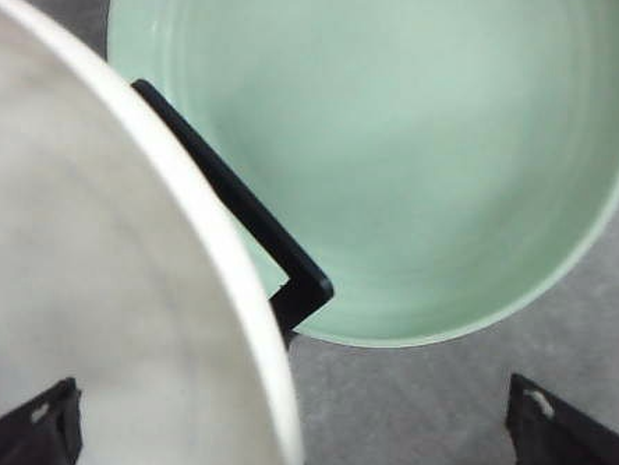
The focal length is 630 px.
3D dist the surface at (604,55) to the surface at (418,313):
114 millimeters
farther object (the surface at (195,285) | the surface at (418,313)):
The surface at (418,313)
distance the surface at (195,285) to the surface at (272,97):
148 millimeters
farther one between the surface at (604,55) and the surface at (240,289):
The surface at (604,55)
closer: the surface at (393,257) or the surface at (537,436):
The surface at (537,436)
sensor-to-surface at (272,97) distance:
269 millimeters
